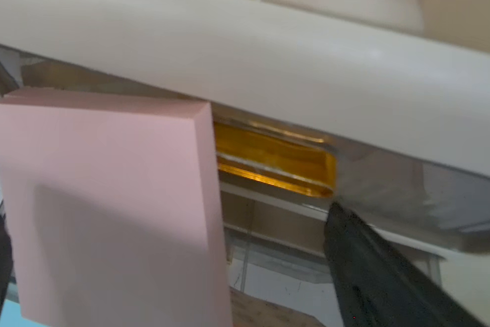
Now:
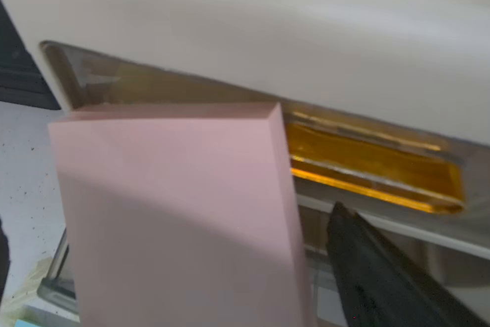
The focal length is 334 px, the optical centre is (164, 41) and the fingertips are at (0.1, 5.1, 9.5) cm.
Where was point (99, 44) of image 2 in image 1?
[7, 38]
